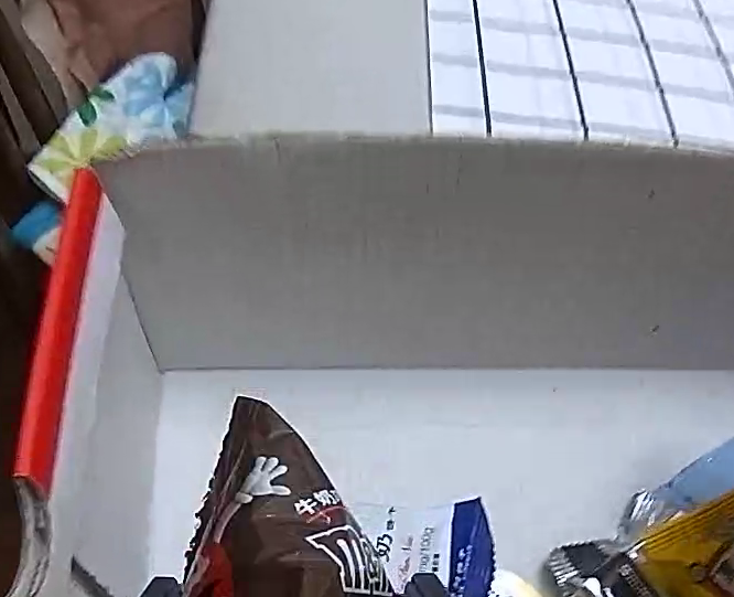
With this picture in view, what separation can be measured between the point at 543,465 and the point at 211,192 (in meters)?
0.15

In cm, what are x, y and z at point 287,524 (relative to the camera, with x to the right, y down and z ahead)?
(-1.2, 3.4, 12.3)

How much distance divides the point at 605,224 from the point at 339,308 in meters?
0.09

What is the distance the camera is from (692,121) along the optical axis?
0.39 metres

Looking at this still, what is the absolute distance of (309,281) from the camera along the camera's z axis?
10.18 inches

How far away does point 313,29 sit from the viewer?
418 mm

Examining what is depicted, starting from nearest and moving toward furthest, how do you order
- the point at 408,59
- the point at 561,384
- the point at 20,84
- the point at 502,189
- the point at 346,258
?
the point at 502,189 → the point at 346,258 → the point at 561,384 → the point at 408,59 → the point at 20,84

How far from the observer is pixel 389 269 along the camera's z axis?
0.837 feet

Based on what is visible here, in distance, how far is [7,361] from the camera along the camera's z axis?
3.702 ft

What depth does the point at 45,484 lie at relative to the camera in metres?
0.16

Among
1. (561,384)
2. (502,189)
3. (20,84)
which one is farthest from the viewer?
(20,84)

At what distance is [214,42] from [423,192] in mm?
231

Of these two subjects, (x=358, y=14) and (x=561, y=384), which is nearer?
(x=561, y=384)

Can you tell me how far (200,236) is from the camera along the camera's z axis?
23.8 centimetres

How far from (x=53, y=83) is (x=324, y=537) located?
616 mm

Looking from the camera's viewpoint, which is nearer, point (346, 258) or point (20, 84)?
point (346, 258)

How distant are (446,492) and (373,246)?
0.290 feet

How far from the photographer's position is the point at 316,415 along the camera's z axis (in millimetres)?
287

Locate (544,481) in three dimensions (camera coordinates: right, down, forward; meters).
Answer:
(0.062, 0.062, 0.276)

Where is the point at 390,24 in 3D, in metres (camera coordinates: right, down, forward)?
(0.014, -0.145, 0.420)

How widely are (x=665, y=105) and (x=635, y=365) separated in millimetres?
164

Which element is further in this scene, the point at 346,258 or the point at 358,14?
the point at 358,14

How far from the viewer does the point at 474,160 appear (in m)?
0.22
